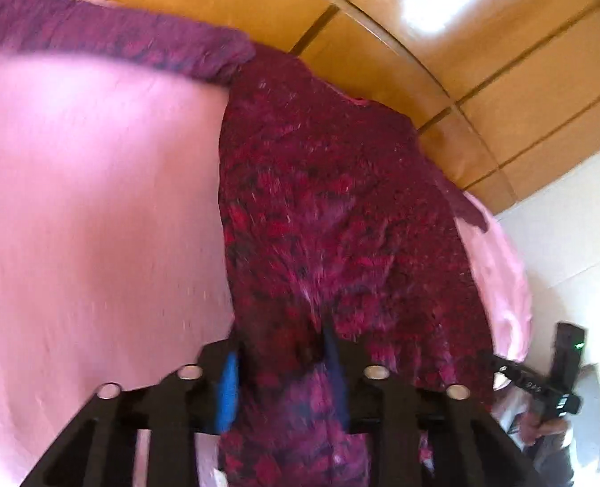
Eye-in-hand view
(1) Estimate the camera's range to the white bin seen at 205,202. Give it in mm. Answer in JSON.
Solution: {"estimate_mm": null}
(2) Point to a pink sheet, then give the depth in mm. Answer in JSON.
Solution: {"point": [62, 201], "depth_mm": 114}
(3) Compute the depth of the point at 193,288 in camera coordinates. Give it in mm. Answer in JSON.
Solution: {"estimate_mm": 151}
